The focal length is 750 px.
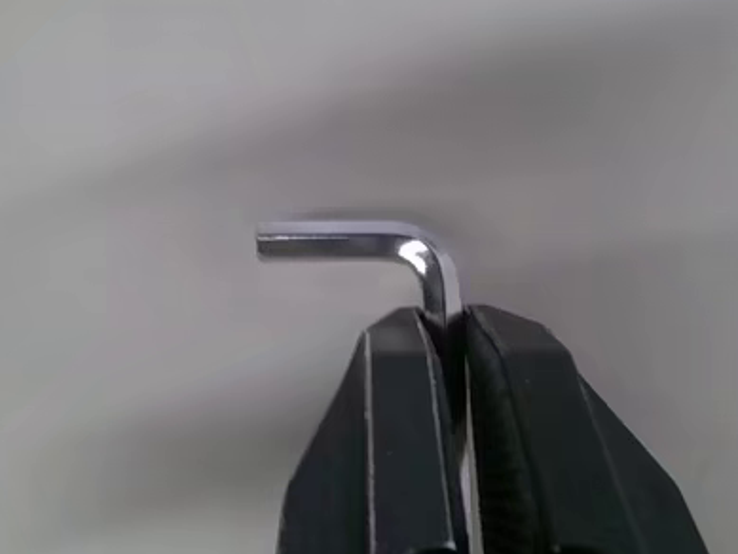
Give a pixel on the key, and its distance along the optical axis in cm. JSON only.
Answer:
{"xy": [367, 249], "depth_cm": 11.0}

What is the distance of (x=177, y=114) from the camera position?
0.12 m

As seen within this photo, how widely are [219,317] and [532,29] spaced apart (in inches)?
2.70

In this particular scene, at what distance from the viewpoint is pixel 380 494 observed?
0.207 feet

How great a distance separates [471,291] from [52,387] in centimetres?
6.3

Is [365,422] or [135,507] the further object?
[135,507]

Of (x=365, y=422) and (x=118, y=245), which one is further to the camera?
(x=118, y=245)

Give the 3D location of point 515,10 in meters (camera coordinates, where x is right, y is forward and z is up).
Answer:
(0.024, 0.124, 0.044)

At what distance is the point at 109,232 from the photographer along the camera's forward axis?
0.11 meters

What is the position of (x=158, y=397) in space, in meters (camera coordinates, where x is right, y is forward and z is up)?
(-0.031, 0.108, -0.018)

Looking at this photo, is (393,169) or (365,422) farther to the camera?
(393,169)

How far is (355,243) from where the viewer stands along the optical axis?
11.0 cm

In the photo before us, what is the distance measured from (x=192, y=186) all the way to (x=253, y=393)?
0.109 feet

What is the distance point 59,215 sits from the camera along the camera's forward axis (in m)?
0.11

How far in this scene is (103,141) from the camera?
11.7cm

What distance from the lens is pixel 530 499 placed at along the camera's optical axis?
0.207ft

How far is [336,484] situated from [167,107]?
0.249 ft

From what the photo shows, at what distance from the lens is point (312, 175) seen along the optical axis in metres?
0.12
